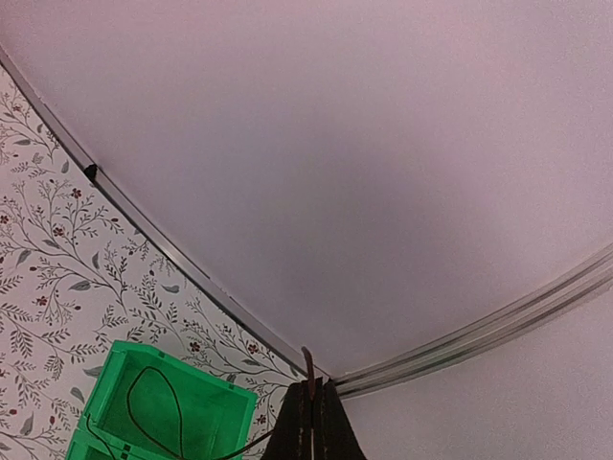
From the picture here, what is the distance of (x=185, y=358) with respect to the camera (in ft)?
1.317

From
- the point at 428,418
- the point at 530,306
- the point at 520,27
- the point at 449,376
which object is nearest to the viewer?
the point at 520,27

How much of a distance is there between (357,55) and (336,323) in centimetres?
35.0

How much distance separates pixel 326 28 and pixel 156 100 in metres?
0.236

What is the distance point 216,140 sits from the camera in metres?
0.363

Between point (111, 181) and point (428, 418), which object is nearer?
point (428, 418)

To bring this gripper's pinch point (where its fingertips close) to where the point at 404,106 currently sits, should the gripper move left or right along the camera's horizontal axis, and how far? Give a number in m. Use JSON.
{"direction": "right", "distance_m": 0.084}

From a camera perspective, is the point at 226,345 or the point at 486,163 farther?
the point at 226,345

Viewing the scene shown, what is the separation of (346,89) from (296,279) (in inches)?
10.09

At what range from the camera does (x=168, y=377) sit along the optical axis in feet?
1.127

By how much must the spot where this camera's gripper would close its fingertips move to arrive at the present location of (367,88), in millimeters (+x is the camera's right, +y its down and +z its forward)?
(52, -177, 177)

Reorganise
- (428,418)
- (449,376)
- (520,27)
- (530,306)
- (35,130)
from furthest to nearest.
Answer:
(35,130), (449,376), (428,418), (530,306), (520,27)

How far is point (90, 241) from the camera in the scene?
0.401 metres

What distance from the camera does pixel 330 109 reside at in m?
0.295

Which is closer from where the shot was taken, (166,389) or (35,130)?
(166,389)

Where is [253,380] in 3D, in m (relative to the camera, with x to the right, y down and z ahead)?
(-0.080, 0.225, 0.441)

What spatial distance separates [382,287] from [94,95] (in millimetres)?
503

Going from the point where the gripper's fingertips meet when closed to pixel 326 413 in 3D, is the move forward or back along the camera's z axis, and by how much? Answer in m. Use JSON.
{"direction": "back", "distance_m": 0.021}

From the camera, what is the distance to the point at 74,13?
331mm

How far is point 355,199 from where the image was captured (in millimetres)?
338

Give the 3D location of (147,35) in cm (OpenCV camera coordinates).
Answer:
(-19.4, -23.3, 31.6)

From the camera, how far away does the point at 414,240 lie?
0.336 meters

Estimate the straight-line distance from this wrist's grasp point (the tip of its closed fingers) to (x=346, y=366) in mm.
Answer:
456

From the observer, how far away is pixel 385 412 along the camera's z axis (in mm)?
409

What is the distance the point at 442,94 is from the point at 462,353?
309 millimetres

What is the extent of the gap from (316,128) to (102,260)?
0.343 m

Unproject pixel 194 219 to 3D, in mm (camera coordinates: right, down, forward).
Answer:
(-162, -12, 452)
